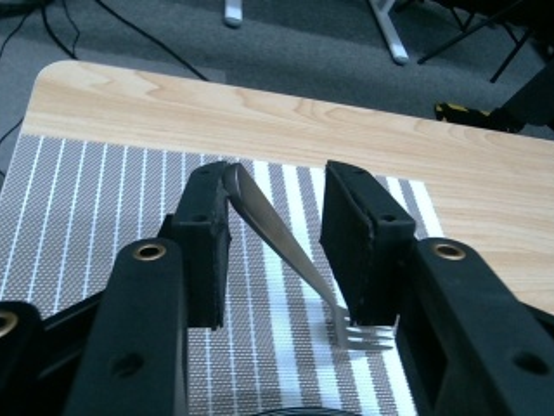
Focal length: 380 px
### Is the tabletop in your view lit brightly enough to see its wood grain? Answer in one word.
Yes

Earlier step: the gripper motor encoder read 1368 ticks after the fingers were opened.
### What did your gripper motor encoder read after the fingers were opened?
1368 ticks

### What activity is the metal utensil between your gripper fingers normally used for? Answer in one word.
Eating

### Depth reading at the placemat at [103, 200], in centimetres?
approx. 22.1 centimeters

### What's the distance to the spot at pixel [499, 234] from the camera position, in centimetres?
approx. 32.4 centimeters

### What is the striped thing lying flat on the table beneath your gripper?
It is a woven placemat with grey and white stripes.

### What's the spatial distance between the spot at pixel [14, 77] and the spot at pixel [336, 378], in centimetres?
approx. 124.9 centimeters

